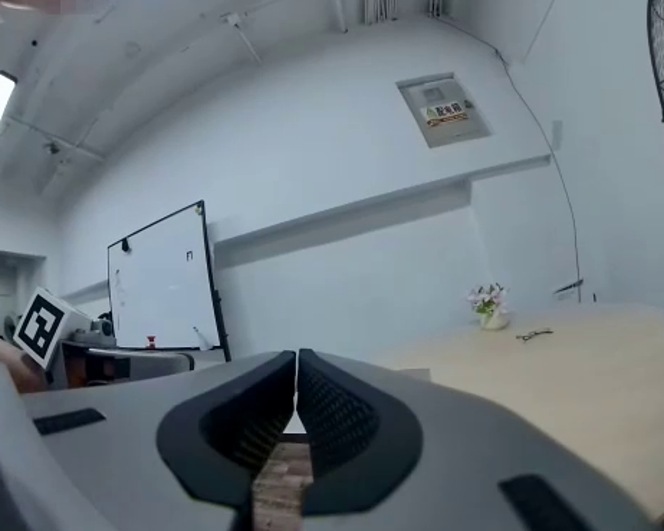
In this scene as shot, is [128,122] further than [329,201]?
Yes

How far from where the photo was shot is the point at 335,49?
4.011ft

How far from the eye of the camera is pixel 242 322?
1378 mm

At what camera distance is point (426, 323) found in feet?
4.012

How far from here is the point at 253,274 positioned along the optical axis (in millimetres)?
1378

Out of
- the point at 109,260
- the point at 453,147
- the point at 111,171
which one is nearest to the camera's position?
the point at 453,147

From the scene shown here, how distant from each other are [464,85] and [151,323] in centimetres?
269.5

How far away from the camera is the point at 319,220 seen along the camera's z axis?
132.8 centimetres

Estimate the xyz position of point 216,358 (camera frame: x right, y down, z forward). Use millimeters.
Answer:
(-824, 699, 1398)

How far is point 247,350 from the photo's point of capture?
53.77 inches

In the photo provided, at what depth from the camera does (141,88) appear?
1.119 meters

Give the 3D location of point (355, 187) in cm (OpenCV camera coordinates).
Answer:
(13.8, -43.3, 115.9)

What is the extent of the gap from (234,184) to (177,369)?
1.368 m

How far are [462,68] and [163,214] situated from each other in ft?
8.258

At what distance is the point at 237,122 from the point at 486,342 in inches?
75.40

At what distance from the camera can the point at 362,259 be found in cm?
128.6

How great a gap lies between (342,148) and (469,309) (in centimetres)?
120.6

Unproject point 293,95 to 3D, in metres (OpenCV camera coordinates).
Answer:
(-0.242, -1.206, 1.250)

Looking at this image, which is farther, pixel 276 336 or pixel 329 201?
pixel 276 336

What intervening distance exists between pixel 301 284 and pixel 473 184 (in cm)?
119.4

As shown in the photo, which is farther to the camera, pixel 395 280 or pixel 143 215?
pixel 143 215

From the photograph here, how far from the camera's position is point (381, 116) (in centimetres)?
115.5

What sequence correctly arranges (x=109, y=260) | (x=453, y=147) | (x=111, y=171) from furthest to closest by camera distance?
(x=111, y=171), (x=109, y=260), (x=453, y=147)
